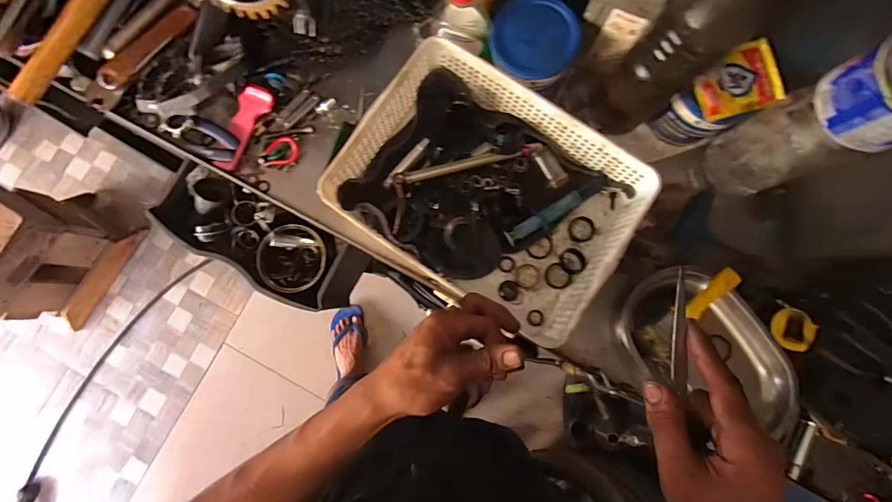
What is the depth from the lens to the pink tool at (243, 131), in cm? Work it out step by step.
Edges: (263, 88), (216, 166)
Actual size parallel to the image plane ≈ 12.1 cm
Apparent size = √((263 − 216)² + (166 − 88)²) = 91 px
Focal length ≈ 420 px
Depth = focal length × actual size ÷ apparent size = 420 × 12.1 ÷ 91 = 55.8 cm
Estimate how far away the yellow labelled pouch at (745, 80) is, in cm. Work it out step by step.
Edges: (695, 98), (777, 66)
Actual size parallel to the image plane ≈ 10.3 cm
Apparent size = √((777 − 695)² + (98 − 66)²) = 88 px
Depth = focal length × actual size ÷ apparent size = 420 × 10.3 ÷ 88 = 49.2 cm
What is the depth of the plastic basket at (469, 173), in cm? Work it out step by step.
Edges: (365, 111), (612, 274)
Actual size parallel to the image plane ≈ 36.7 cm
Apparent size = √((612 − 365)² + (274 − 111)²) = 296 px
Depth = focal length × actual size ÷ apparent size = 420 × 36.7 ÷ 296 = 52.1 cm
